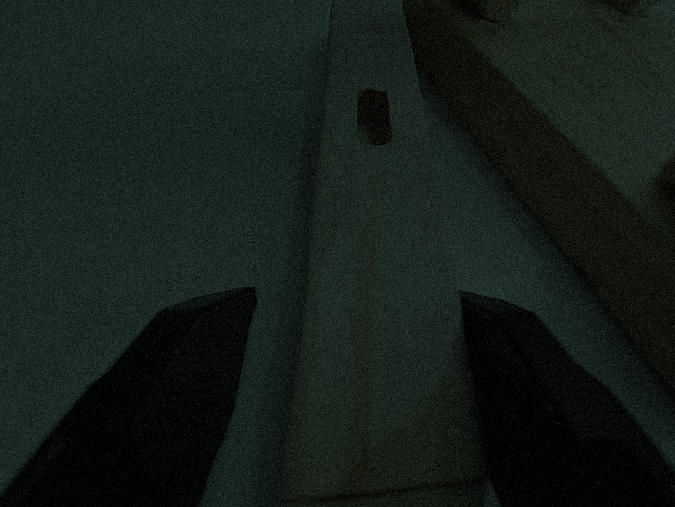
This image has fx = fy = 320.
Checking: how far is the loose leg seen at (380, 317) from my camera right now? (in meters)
0.077 m.
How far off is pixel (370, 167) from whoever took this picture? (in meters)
0.100 m.
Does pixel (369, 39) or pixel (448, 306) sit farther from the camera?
Pixel (369, 39).
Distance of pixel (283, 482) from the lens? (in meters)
0.062 m.
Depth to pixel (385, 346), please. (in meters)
0.073 m.
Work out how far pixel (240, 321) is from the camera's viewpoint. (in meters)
0.091 m.
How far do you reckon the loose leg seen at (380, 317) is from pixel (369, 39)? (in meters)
0.132 m.
